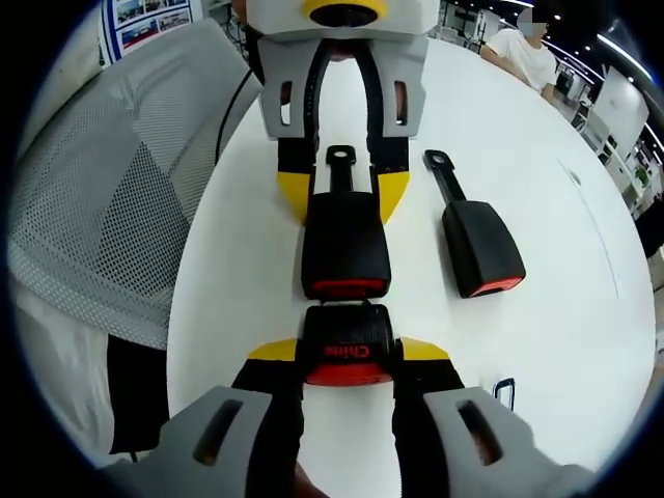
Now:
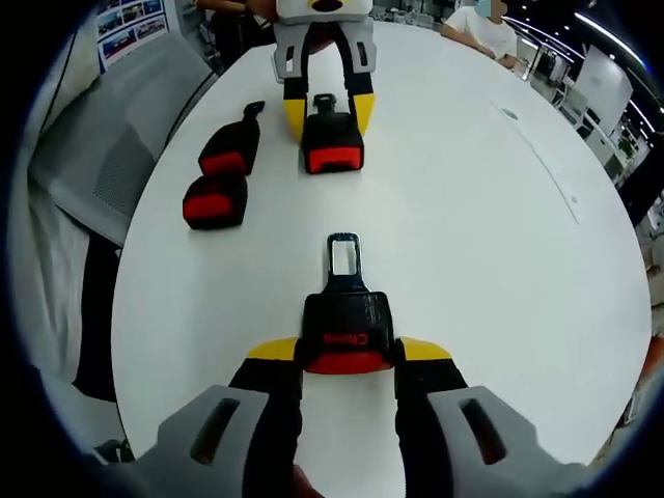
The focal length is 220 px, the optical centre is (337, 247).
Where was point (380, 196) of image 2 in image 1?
[518, 315]
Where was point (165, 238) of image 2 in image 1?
hidden
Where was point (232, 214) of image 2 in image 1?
hidden
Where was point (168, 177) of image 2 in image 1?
[229, 248]
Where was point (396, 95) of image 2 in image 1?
[496, 155]
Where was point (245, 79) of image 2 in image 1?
hidden
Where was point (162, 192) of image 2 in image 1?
[224, 276]
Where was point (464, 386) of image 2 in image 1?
on the gripper
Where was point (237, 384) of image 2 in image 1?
on the gripper
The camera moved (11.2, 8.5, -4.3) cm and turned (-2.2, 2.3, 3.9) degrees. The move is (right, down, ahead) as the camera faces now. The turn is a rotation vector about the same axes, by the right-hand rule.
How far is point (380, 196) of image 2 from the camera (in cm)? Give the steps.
Same point in image 1: (518, 315)
Lens distortion: too large to triangulate
Estimated depth ≈ 18.1 cm
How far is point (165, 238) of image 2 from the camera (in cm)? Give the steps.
Same point in image 1: hidden, so can't triangulate
Estimated depth ≈ 15.9 cm
